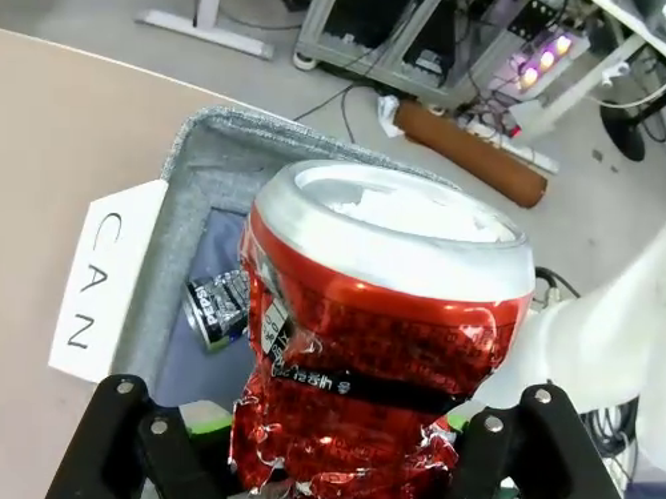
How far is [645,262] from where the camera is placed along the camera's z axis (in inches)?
13.10

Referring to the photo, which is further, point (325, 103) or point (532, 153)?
point (532, 153)

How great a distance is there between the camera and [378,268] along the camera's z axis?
0.283ft

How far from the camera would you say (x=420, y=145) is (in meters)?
1.642

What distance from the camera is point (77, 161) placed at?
1.202ft

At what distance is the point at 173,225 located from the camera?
0.354 metres

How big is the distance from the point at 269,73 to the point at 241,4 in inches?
12.71

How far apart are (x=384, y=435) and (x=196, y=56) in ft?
5.083

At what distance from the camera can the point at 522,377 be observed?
43.2 cm

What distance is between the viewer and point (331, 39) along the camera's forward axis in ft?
4.817

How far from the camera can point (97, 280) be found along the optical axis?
276 millimetres

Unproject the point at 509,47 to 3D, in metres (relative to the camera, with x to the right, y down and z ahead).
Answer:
(0.561, -0.629, 1.358)

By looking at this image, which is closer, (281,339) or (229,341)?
(281,339)

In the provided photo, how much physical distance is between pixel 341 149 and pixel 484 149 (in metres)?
1.477

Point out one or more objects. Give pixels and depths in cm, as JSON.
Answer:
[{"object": "basket", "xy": [212, 148], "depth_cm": 34.0}, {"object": "red can", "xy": [377, 341], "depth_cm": 8.9}]

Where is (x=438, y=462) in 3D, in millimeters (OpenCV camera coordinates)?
(24, 47, 98)

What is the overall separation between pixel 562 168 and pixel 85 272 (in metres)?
2.043

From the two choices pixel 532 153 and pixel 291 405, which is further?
pixel 532 153
